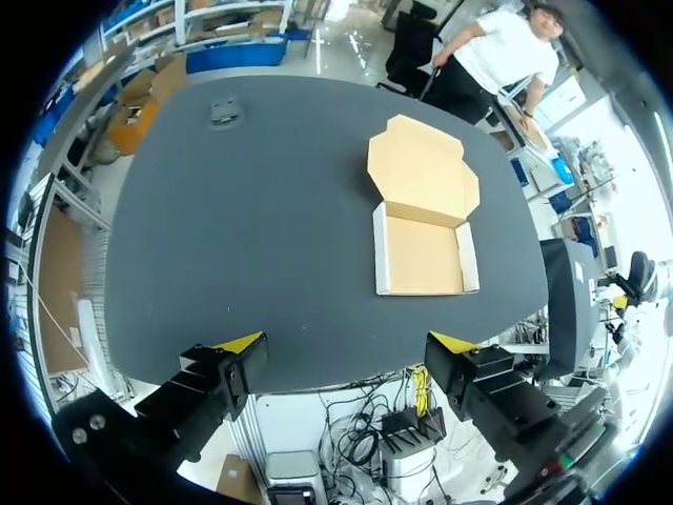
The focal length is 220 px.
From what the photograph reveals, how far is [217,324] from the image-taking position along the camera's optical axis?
26.6 centimetres

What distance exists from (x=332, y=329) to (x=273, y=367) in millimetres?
104

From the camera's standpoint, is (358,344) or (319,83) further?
(319,83)

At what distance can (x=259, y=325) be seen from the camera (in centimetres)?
28.5

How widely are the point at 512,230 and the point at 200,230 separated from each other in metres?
0.76

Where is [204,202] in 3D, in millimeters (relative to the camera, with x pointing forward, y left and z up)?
(300, 233, 95)

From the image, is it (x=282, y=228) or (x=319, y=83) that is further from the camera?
(x=319, y=83)

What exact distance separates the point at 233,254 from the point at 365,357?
0.825 feet

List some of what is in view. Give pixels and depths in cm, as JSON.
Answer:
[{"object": "metal phone stand", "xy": [224, 110], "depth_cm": 33.8}]

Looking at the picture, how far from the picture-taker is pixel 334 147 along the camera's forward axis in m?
0.40

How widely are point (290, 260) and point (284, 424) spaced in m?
0.91

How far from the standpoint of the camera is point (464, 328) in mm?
383

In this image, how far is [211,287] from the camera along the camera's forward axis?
0.28m

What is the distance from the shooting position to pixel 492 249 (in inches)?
18.33

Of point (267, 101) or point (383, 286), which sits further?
point (267, 101)

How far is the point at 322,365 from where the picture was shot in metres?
0.30

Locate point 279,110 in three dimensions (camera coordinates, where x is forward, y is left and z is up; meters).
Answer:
(0.387, 0.147, 0.326)

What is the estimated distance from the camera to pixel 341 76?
1582mm
